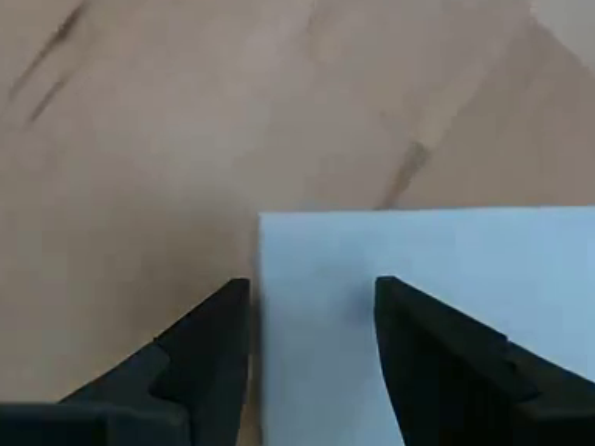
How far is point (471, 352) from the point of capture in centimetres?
7.2

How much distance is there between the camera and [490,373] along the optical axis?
0.066m

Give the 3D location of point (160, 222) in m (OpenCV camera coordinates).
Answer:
(-0.030, 0.000, 0.106)

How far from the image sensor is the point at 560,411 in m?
0.057

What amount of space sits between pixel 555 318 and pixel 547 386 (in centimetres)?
7.4

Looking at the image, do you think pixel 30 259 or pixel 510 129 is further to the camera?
pixel 510 129

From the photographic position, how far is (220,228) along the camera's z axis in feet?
0.360

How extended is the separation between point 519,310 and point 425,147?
1.83 inches

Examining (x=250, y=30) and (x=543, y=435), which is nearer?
(x=543, y=435)

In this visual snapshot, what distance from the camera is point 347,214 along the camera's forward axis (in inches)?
4.58

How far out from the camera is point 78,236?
102 millimetres

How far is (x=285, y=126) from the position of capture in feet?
0.375

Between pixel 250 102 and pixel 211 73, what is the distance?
0.011 meters

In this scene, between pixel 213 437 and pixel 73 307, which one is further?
pixel 73 307

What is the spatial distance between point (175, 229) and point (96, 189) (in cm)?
1.9

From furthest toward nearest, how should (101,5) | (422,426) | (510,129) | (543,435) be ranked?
(510,129) → (101,5) → (422,426) → (543,435)

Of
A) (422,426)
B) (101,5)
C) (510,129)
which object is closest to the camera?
(422,426)

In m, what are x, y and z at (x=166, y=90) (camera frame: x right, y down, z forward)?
(-0.029, -0.029, 0.108)

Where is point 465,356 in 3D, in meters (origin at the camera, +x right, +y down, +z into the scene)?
(0.023, 0.018, 0.071)

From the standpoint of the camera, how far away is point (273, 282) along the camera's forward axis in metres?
0.111

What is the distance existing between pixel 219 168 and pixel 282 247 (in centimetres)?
2.2

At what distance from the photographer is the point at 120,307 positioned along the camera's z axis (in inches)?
4.09

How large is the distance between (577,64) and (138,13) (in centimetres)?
11.2
